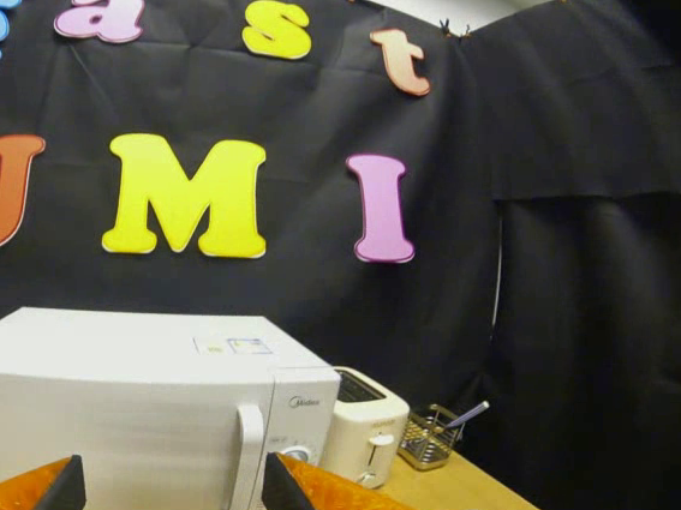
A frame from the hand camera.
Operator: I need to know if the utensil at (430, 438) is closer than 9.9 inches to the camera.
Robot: no
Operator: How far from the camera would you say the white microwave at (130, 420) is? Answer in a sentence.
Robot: The z-distance from the camera to the white microwave at (130, 420) is 26.5 centimetres.
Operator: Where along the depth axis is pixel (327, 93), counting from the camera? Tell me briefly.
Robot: The range from the camera to pixel (327, 93) is 91.5 centimetres.
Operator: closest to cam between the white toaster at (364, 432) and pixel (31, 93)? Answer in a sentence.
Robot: Of pixel (31, 93) and the white toaster at (364, 432), the one nearer the lens is the white toaster at (364, 432).
